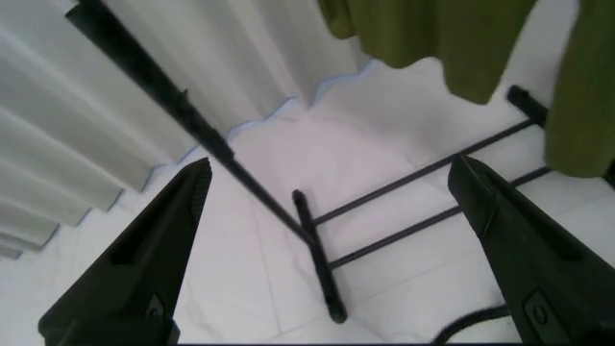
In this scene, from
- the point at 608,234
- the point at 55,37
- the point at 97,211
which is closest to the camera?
the point at 608,234

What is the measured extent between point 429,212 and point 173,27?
0.906 m

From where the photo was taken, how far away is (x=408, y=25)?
0.463 meters

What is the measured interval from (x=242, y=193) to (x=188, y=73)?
1.454 feet

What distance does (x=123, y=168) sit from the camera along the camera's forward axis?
1.181 m

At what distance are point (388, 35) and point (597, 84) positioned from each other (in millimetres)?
270

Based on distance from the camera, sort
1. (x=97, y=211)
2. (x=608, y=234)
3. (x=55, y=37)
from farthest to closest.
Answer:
(x=97, y=211) → (x=55, y=37) → (x=608, y=234)

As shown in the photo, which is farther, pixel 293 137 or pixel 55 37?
pixel 293 137

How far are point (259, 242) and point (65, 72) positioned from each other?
2.474 ft

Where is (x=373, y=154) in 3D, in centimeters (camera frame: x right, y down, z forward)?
(21.3, -6.6, 96.6)

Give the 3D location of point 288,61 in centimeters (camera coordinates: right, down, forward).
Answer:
(-5.5, -38.5, 104.9)

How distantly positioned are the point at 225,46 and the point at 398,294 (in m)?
0.881

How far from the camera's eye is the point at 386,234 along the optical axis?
32.35 inches

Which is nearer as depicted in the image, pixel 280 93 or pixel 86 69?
pixel 86 69

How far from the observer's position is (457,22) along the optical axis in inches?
15.45

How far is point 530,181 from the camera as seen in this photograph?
76.4 cm

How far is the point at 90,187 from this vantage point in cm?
119.3

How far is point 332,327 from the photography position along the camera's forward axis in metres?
0.755

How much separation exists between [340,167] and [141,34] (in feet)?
2.328

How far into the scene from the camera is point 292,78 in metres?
1.086

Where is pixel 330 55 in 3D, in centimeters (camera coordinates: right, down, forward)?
(9.2, -43.9, 112.7)

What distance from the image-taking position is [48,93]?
3.066ft
